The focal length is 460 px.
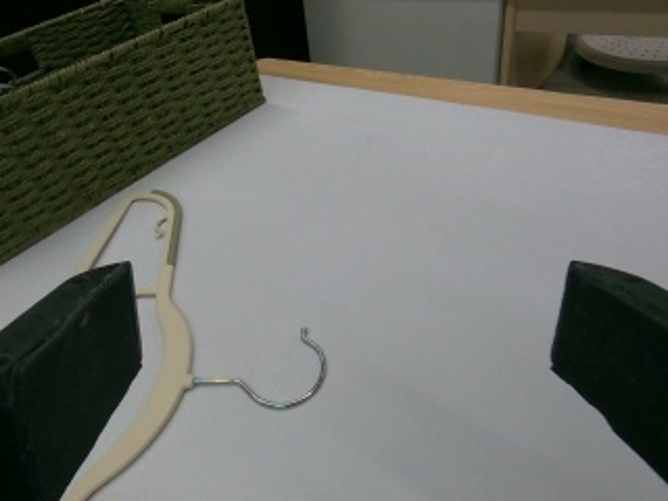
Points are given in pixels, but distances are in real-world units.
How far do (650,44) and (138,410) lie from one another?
1974mm

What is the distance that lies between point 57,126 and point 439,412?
373 mm

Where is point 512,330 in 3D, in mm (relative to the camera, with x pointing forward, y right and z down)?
(257, 98, 44)

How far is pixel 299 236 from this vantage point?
1.136 feet

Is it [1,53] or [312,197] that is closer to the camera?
[312,197]

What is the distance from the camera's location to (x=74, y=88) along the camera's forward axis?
0.373 m

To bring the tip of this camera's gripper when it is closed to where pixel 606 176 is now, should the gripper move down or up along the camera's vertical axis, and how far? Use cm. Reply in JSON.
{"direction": "up", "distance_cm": 6.1}

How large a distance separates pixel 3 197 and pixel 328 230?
272 mm

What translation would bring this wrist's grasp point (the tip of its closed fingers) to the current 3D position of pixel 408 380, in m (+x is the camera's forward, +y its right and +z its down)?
(0.130, 0.038, 0.063)

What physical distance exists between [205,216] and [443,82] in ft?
1.133

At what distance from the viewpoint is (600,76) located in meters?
1.729

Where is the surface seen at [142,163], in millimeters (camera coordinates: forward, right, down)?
(444, -193, -87)

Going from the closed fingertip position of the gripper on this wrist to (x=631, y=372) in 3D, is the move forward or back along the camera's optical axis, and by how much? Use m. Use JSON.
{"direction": "back", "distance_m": 0.037}

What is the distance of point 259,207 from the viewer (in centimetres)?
38.2

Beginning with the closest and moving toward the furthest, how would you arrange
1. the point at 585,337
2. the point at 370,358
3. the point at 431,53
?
the point at 585,337 → the point at 370,358 → the point at 431,53

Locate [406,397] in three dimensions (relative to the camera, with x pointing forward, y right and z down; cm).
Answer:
(23.6, 3.7, 7.6)

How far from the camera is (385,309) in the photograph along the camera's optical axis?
0.281m

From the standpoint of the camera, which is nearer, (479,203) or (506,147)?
(479,203)

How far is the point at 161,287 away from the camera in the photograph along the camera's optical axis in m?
0.321

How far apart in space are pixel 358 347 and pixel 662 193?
239 mm

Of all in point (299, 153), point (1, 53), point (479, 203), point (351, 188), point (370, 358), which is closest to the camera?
point (370, 358)

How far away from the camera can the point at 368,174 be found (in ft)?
1.298

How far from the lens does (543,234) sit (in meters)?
0.310

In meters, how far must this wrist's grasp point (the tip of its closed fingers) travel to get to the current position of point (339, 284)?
0.191

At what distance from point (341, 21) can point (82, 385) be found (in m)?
1.768

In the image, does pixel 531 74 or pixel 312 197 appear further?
pixel 531 74

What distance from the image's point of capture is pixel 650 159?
1.155 ft
